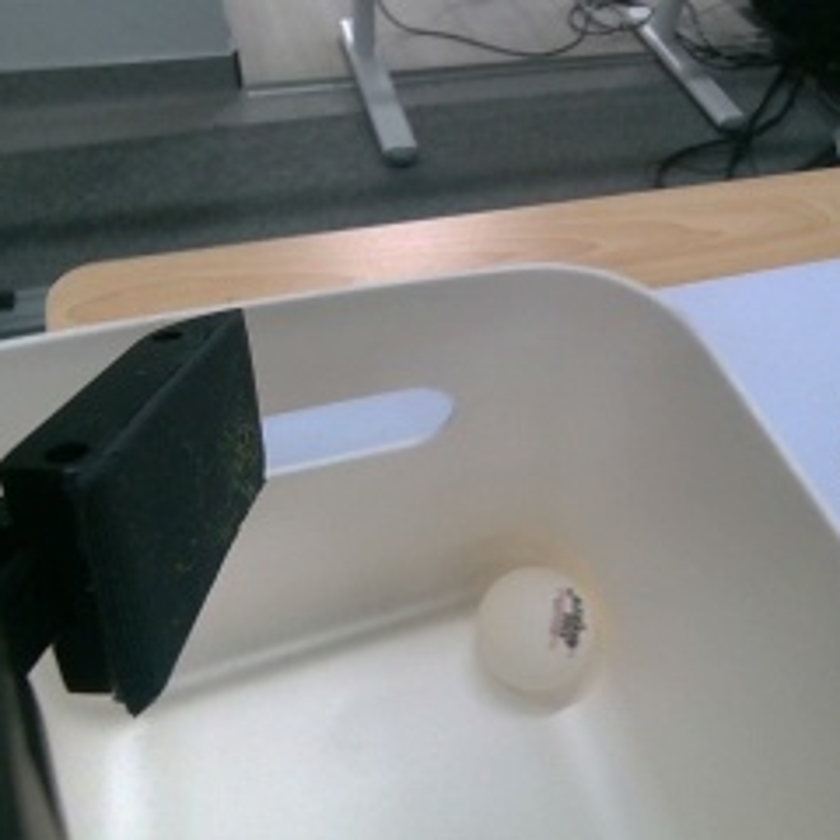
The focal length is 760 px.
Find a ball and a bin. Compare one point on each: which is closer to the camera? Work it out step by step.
Ball: pixel (540, 635), depth ≈ 26.6 cm
Bin: pixel (743, 579), depth ≈ 17.6 cm
Compare the depths: 17.6 < 26.6
Closer to the camera: bin
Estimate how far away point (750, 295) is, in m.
0.41
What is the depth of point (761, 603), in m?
0.17
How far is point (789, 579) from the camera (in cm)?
16.1
